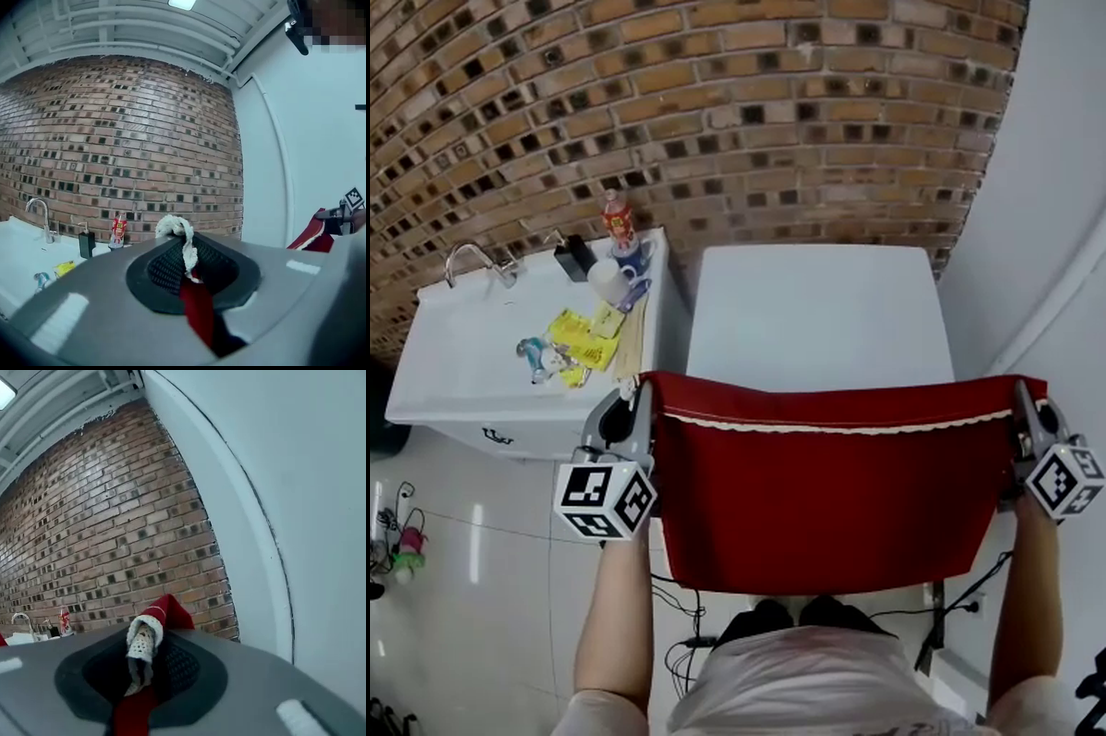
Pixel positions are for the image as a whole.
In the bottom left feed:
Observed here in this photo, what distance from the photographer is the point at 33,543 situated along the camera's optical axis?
0.672 m

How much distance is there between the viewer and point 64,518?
0.690 metres

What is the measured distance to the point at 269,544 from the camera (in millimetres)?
275

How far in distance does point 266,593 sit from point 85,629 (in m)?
0.921

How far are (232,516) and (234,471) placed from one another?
16.4 centimetres

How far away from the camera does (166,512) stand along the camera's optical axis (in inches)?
27.57

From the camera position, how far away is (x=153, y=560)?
682 millimetres

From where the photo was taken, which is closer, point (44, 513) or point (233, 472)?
point (233, 472)

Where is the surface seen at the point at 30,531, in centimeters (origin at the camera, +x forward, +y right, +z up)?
(67.8, -116.6, 17.5)

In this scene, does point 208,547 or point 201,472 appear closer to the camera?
point 201,472

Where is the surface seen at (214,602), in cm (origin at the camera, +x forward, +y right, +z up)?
(67.2, 16.0, -23.7)

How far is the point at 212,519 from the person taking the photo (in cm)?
66.0

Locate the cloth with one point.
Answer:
(139,670)

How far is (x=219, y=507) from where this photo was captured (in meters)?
0.521

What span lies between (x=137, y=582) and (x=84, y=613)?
40.7cm

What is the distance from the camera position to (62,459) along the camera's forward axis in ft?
2.377

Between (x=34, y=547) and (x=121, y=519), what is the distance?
774 mm

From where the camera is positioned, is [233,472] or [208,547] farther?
[208,547]
